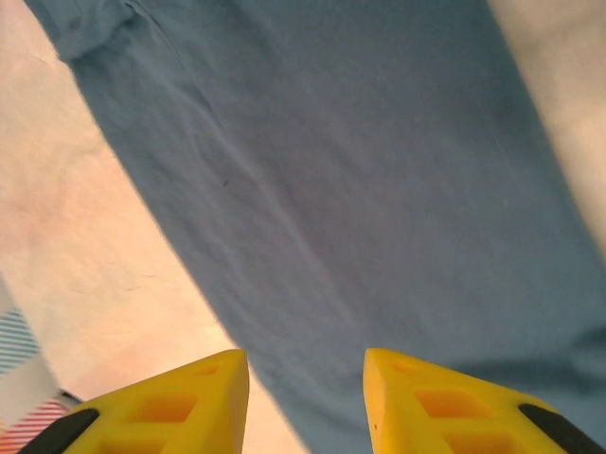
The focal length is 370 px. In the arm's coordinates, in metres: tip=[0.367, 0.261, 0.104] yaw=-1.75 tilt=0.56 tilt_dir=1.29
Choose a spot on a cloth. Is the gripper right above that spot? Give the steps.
Cloth: at (359, 170)
Where the gripper would land: (411, 239)
Offset right in the picture ≈ -0.025 m
Offset up in the picture ≈ 0.028 m
Picture right, in the arm's axes = (cos(yaw), sin(yaw)) = (cos(-1.75), sin(-1.75)) = (-0.178, -0.984)
Picture up, in the arm's axes = (-sin(yaw), cos(yaw)) = (0.984, -0.178)
Move = offset right * picture right + offset up * picture up = -0.025 * (-0.178, -0.984) + 0.028 * (0.984, -0.178) = (0.032, 0.020) m
Target = tip + move = (0.367, 0.261) + (0.032, 0.020) = (0.399, 0.281) m
Distance to move = sqrt(0.032^2 + 0.020^2) = 0.038 m
Lined up (within 0.02 m)? 0.038 >= 0.02, so no
